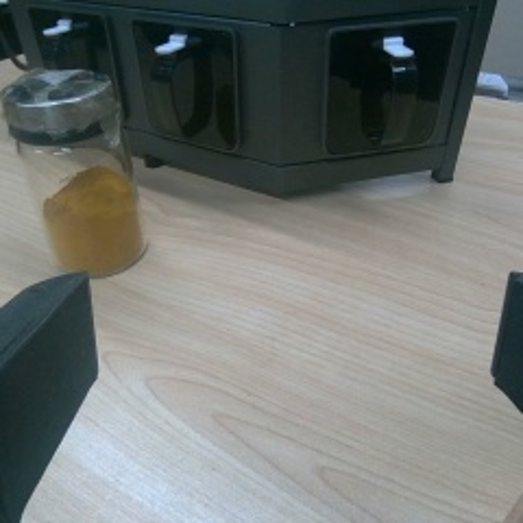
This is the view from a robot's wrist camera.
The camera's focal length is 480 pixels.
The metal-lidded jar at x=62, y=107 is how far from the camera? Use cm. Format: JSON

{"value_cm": 22.6}

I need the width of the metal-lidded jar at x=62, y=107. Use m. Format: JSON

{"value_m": 0.054}

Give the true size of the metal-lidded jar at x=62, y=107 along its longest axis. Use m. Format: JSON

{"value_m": 0.116}

